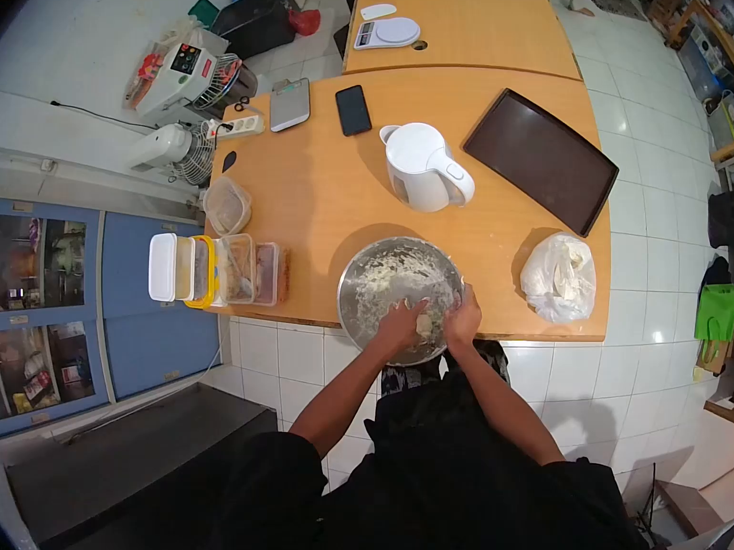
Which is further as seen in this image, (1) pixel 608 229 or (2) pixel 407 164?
(1) pixel 608 229

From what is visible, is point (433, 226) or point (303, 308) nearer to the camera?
point (433, 226)

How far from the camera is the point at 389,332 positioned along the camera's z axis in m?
0.542

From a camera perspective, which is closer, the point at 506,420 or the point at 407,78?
the point at 506,420

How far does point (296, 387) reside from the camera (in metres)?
1.647

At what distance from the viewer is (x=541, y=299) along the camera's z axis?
0.561 meters

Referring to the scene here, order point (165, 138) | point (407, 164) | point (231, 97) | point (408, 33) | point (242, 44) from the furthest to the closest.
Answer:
point (242, 44) → point (231, 97) → point (165, 138) → point (408, 33) → point (407, 164)

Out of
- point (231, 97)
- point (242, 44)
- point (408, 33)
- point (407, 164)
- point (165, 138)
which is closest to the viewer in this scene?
point (407, 164)

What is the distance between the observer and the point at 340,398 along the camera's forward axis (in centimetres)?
44.5

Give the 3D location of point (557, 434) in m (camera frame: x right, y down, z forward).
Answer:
(1.026, 0.861, 1.168)

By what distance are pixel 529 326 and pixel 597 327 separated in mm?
201

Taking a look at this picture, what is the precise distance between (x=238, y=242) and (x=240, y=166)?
290 mm

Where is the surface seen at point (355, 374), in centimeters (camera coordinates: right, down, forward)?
(-2.0, 16.7, 47.3)

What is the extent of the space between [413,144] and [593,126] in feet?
1.837

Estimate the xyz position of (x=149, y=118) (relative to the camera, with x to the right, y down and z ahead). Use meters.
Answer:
(-1.191, -0.855, 1.093)

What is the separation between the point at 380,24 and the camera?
66.7cm

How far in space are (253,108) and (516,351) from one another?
1.520 meters

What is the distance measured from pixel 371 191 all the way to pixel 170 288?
21.04 inches

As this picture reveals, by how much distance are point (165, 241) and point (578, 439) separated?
198.6 cm

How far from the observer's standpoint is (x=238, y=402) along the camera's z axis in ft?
5.548

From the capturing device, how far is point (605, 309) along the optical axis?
54.5 centimetres

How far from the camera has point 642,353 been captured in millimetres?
1013

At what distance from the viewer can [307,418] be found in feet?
1.382
